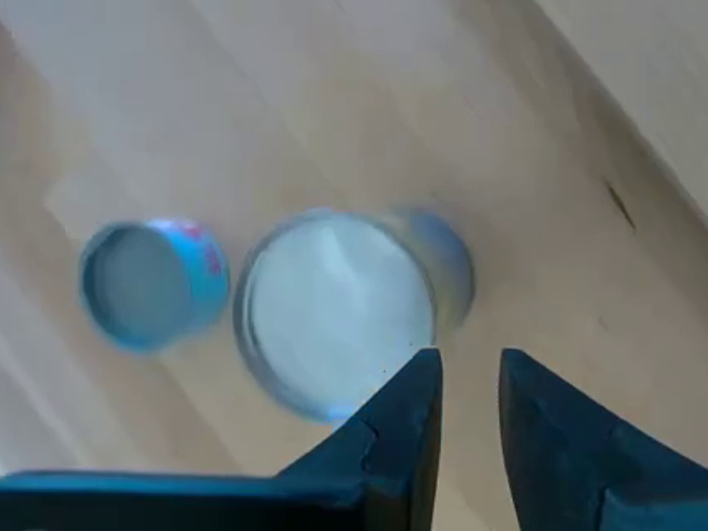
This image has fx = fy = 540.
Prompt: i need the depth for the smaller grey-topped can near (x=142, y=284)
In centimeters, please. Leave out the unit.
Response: 28.2

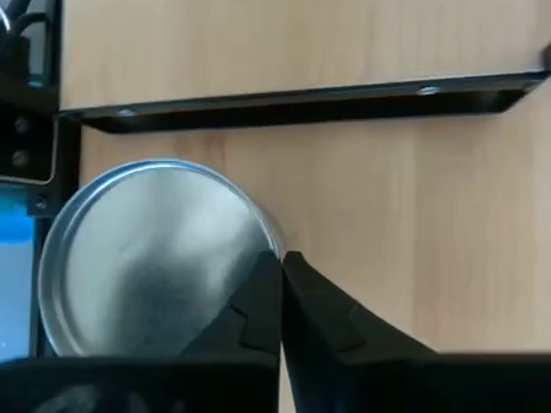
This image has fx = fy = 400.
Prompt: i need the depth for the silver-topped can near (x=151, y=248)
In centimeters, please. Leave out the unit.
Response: 12.2

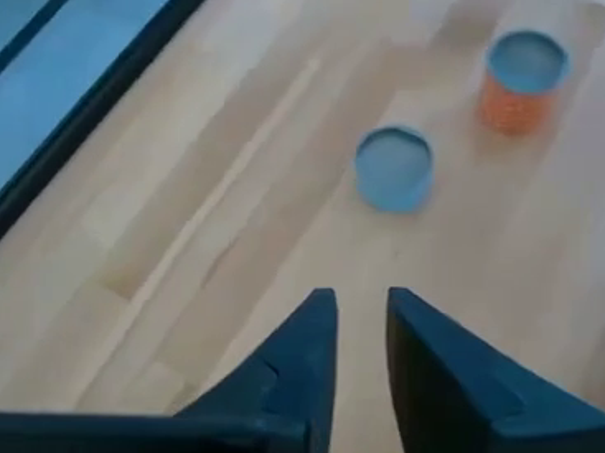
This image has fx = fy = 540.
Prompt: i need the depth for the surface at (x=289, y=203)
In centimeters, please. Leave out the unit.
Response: 46.4

